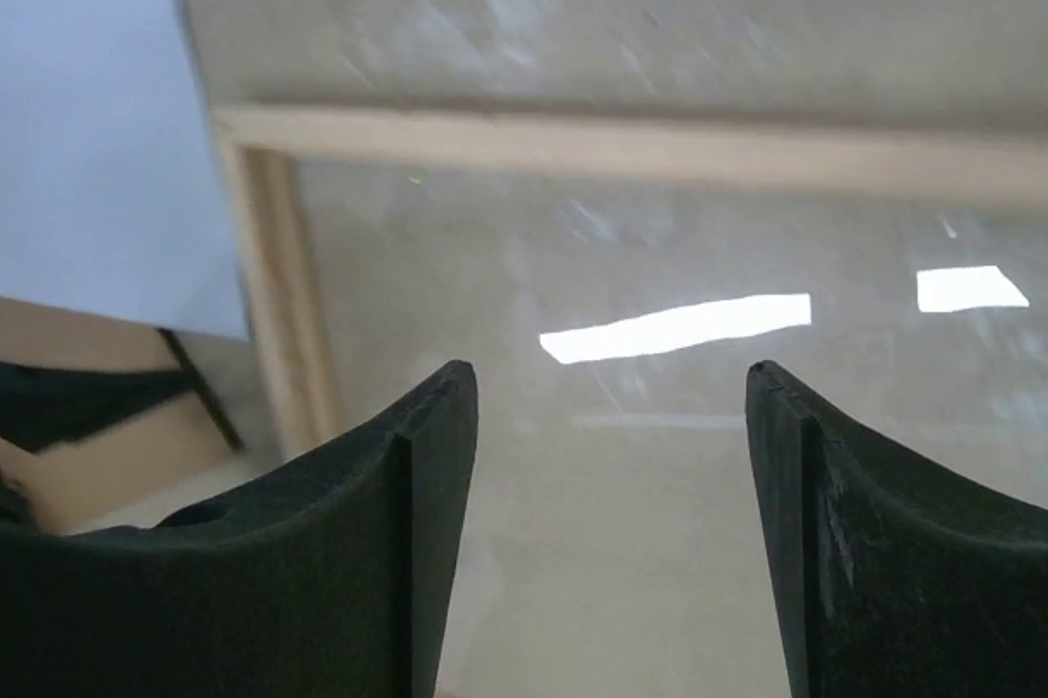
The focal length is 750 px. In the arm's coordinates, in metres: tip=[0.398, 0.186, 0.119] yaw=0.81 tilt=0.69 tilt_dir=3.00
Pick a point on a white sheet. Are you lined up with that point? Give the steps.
White sheet: at (52, 204)
Spot straight below the gripper: (757, 245)
Offset right in the picture ≈ -0.370 m
Offset up in the picture ≈ -0.019 m (measured in the arm's xy plane; from this camera angle, the point appears above the landing spot)
Picture right, in the arm's axes = (cos(yaw), sin(yaw)) = (cos(0.81), sin(0.81)) = (0.689, 0.724)
Picture up, in the arm's axes = (-sin(yaw), cos(yaw)) = (-0.724, 0.689)
Move = offset right × picture right + offset up × picture up = -0.370 × (0.689, 0.724) + (-0.019) × (-0.724, 0.689) = (-0.241, -0.281) m
New position = tip + move = (0.398, 0.186) + (-0.241, -0.281) = (0.157, -0.095) m
Length of the move = √((-0.241)² + (-0.281)²) = 0.370 m
Lined up (within 0.02 m)? 0.370 ≥ 0.02, so no
